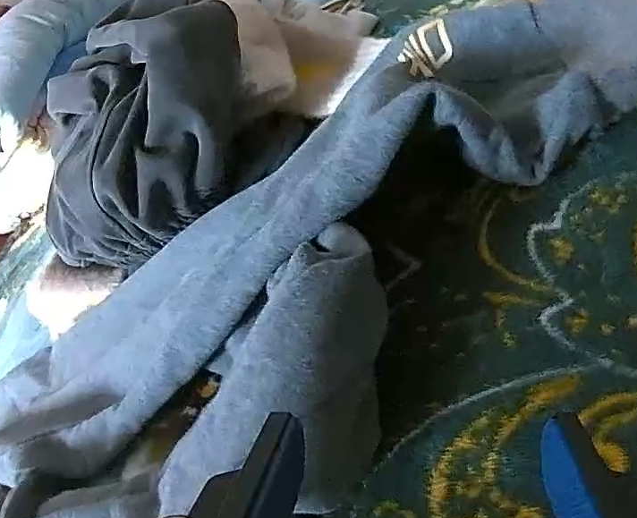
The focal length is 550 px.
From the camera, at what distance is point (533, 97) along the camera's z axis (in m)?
0.24

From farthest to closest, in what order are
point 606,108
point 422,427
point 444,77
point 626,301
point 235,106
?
point 235,106
point 444,77
point 606,108
point 422,427
point 626,301

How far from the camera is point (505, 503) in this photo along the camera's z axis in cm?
13.6

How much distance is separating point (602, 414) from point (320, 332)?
9.0 centimetres

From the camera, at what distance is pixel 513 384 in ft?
0.53

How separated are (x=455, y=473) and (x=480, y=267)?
0.08 meters

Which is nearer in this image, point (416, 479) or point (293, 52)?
point (416, 479)

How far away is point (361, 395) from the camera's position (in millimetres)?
179

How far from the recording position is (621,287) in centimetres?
15.5

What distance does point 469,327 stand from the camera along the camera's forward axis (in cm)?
18.7

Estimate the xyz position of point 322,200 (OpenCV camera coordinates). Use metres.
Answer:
(0.001, -0.022, 0.207)

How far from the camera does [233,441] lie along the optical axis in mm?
173

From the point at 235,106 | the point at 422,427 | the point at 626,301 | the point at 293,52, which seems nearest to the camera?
the point at 626,301

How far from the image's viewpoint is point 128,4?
1.655 feet

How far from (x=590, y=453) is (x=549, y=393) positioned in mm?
61

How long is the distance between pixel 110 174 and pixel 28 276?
2.244 feet

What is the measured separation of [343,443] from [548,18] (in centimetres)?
22.7

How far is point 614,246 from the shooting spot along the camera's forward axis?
16.7 centimetres

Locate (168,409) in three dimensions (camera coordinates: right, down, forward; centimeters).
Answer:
(-8.2, 7.8, 27.9)

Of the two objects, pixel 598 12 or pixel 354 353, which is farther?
pixel 598 12

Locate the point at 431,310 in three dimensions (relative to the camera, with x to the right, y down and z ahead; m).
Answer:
(0.043, 0.020, 0.205)

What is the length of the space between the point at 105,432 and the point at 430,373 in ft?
0.63

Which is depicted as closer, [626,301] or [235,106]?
[626,301]
